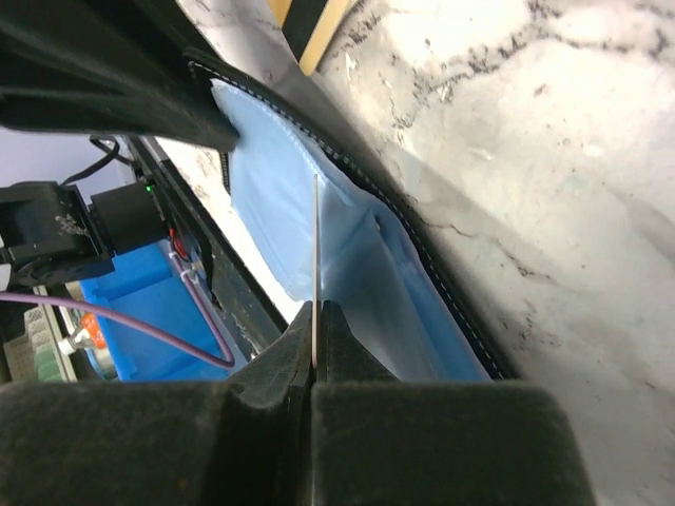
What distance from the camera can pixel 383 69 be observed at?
0.353ft

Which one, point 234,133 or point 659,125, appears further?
point 234,133

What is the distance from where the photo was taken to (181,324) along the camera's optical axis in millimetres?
520

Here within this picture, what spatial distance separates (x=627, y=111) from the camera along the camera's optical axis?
0.067 metres

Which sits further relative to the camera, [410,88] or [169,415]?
[410,88]

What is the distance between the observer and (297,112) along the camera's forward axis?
0.135m

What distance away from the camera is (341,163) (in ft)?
0.428

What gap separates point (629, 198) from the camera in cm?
7.2

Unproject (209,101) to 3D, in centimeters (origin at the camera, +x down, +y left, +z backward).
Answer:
(-5.3, 4.5, -14.3)

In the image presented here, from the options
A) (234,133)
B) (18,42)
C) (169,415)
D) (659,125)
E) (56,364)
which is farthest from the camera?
(56,364)

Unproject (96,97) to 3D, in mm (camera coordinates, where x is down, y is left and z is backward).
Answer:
(-49, 76, -128)

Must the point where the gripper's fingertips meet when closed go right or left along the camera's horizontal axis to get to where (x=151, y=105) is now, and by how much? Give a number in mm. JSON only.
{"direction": "left", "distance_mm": 54}

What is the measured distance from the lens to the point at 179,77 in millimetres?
139

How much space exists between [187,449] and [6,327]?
9.536 ft

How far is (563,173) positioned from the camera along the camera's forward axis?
0.079 m

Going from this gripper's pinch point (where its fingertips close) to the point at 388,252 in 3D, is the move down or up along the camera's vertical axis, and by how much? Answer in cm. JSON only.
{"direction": "up", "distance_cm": 2.0}

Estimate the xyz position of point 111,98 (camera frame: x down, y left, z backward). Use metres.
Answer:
(-0.049, 0.072, -0.129)

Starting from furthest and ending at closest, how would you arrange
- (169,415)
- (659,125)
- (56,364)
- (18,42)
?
(56,364), (18,42), (659,125), (169,415)

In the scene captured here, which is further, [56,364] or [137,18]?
[56,364]

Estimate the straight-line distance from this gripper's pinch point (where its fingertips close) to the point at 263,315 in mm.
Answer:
169

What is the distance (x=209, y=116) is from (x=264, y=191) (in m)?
0.035

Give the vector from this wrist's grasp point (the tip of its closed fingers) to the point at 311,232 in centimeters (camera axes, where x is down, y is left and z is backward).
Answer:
(-2.8, 0.4, 0.0)

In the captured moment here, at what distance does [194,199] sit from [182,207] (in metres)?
0.018

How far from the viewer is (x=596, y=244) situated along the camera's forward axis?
3.12 inches

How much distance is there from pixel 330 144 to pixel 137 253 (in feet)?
1.801

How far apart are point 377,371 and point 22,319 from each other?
2857mm

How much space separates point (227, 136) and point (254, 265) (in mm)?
131
